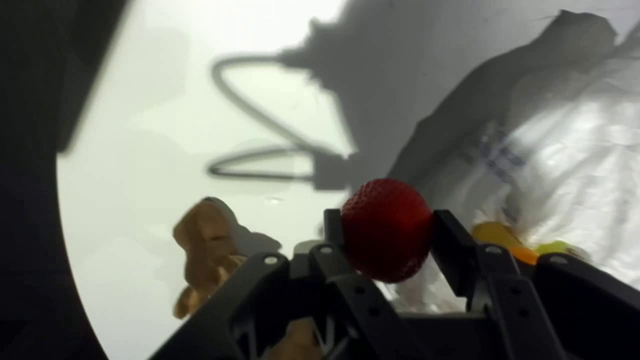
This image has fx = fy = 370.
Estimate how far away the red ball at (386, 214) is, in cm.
16.2
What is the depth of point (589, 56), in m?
0.258
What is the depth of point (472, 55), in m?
0.260
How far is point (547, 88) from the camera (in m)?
0.241
